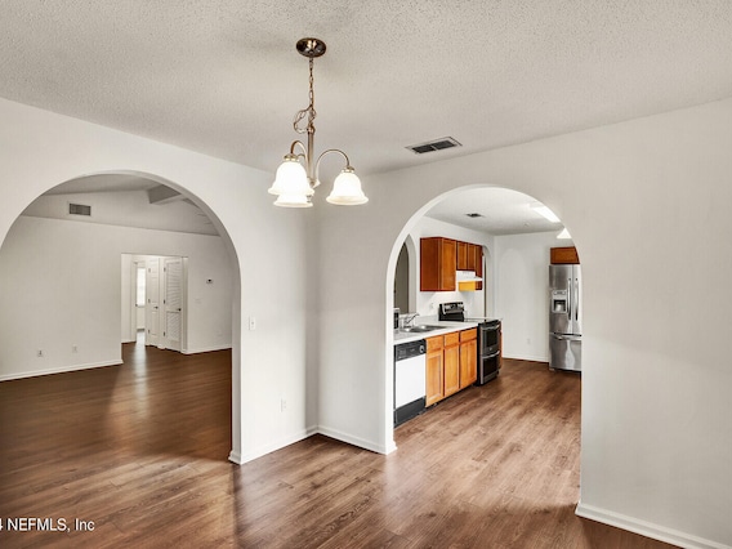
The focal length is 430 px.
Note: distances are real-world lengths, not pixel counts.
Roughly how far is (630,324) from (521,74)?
66.4 inches

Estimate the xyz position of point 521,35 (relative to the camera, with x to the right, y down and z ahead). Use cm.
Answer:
(65, -99, 177)

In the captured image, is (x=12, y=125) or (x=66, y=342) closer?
(x=12, y=125)

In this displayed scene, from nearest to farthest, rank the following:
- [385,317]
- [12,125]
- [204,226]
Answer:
[12,125]
[385,317]
[204,226]

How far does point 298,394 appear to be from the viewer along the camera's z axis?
165 inches

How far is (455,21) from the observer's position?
167cm

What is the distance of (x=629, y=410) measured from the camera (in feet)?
8.76

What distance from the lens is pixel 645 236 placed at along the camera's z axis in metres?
2.63

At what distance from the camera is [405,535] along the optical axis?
258 cm

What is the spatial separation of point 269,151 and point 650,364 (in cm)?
302

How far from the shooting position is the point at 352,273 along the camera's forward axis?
408 cm

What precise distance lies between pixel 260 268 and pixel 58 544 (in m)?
2.26

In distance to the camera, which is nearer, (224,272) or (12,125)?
(12,125)

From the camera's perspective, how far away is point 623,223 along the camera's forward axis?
2.71 metres

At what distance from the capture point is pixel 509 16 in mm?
1641

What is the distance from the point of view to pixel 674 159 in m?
2.55

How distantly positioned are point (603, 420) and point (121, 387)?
6.12 m

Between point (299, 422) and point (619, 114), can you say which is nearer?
point (619, 114)

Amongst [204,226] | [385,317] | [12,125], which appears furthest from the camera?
[204,226]

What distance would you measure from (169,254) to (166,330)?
2039mm

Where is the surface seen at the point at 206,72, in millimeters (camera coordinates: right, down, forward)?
(-788, -999, 2120)

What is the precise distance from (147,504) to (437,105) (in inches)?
128

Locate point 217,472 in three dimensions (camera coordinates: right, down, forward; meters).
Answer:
(-1.20, 1.60, 3.45)
